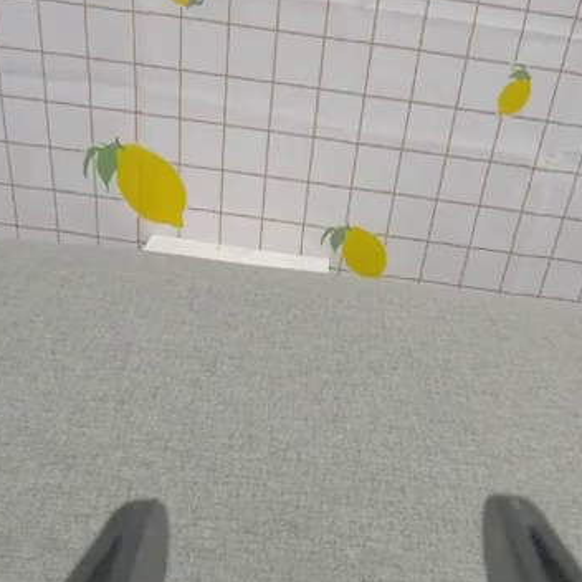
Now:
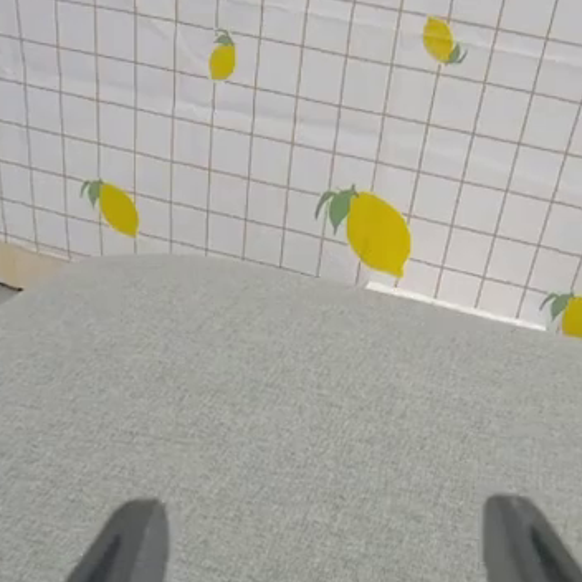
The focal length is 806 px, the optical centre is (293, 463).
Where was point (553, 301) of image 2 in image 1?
[331, 235]
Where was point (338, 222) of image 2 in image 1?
[108, 178]
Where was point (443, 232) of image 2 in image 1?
[215, 177]
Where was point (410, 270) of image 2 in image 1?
[190, 219]
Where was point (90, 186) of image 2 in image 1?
out of view
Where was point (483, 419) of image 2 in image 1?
[218, 361]
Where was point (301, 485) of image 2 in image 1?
[37, 451]
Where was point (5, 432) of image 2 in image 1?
out of view
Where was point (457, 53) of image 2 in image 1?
out of view
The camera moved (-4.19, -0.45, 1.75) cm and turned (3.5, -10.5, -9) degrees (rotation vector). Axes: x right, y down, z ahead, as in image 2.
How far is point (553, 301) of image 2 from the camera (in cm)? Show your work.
Match in image 1: (331, 235)
Lens distortion: small
Corrected for the turn = (331, 235) rotated by (-3.5, 10.5, 9) degrees = (512, 302)
Parallax in x = 512 - 553 = -41 px
Pixels from centre = 512 - 293 = 219 px
Depth = (focal length * move right - pixels from centre * move ahead) / parallax = (806 * (-4.19) - 219 * 1.75) / (-41) = (-3377.14 - 383.25) / (-41) = -3760.39 / (-41) = 91.7 cm
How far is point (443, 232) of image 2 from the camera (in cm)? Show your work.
Match in image 1: (215, 177)
Lens distortion: small
Corrected for the turn = (215, 177) rotated by (-3.5, 10.5, 9) degrees = (404, 233)
Parallax in x = 404 - 443 = -39 px
Pixels from centre = 404 - 293 = 111 px
Depth = (focal length * move right - pixels from centre * move ahead) / parallax = (806 * (-4.19) - 111 * 1.75) / (-39) = (-3377.14 - 194.25) / (-39) = -3571.39 / (-39) = 91.6 cm
